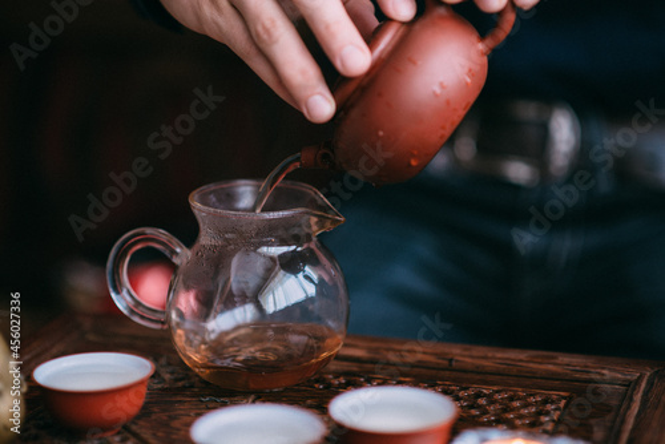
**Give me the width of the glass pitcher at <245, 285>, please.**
Roughly 12 centimetres

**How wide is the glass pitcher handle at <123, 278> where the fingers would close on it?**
Roughly 4 centimetres

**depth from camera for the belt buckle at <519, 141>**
Roughly 79 centimetres

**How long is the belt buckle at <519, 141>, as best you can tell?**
Roughly 9 centimetres

